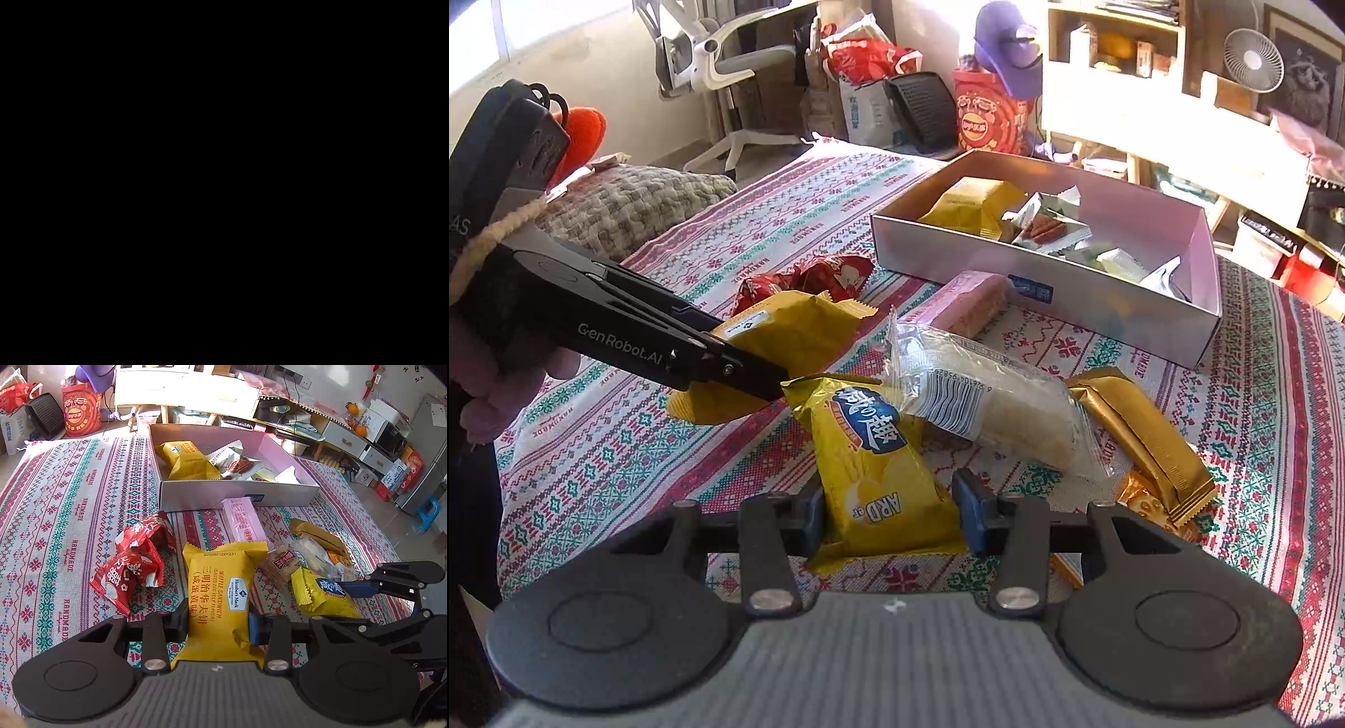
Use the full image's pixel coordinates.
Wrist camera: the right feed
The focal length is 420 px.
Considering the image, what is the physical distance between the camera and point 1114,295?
226mm

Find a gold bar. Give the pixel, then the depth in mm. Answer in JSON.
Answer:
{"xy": [1144, 436], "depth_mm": 182}

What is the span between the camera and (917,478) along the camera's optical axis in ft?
0.408

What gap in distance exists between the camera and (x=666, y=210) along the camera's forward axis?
1.511 feet

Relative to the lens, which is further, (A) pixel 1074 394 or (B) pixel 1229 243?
(B) pixel 1229 243

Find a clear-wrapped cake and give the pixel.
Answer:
(981, 392)

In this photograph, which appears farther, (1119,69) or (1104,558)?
(1119,69)

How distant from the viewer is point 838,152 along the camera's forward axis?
0.538 metres

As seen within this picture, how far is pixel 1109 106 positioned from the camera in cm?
82.6

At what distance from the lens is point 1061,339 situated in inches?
9.79

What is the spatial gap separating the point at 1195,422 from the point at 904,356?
179mm

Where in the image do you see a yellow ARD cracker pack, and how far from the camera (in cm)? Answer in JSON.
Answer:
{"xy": [881, 471], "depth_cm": 12.3}

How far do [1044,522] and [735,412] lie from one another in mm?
152

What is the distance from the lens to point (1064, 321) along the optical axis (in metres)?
0.263

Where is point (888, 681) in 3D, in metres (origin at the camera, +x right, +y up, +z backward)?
(-0.001, -0.036, -0.041)

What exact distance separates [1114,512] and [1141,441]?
12.4 centimetres

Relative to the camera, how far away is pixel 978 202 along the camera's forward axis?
295 mm

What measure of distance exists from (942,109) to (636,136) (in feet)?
5.204

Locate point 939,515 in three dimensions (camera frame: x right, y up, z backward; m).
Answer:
(0.014, -0.041, -0.121)

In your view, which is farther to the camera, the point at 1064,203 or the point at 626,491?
the point at 1064,203
